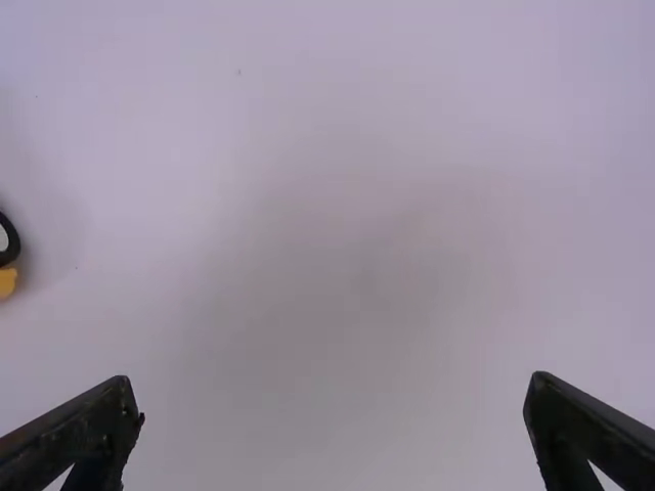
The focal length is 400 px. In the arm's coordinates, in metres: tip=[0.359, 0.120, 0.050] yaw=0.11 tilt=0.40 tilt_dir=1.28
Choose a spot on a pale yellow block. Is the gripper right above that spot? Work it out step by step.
Pale yellow block: at (7, 275)
Where the gripper would land: (300, 313)
Offset right in the picture ≈ -0.109 m
Offset up in the picture ≈ 0.022 m
Picture right, in the arm's axes = (cos(yaw), sin(yaw)) = (cos(0.11), sin(0.11)) = (0.994, 0.110)
Picture up, in the arm's axes = (-sin(yaw), cos(yaw)) = (-0.110, 0.994)
Move = offset right × picture right + offset up × picture up = -0.109 × (0.994, 0.110) + 0.022 × (-0.110, 0.994) = (-0.111, 0.010) m
Target = tip + move = (0.359, 0.120) + (-0.111, 0.010) = (0.248, 0.130) m
Length of the move = √((-0.111)² + 0.010²) = 0.111 m
Lined up (within 0.02 m)? 0.111 ≥ 0.02, so no
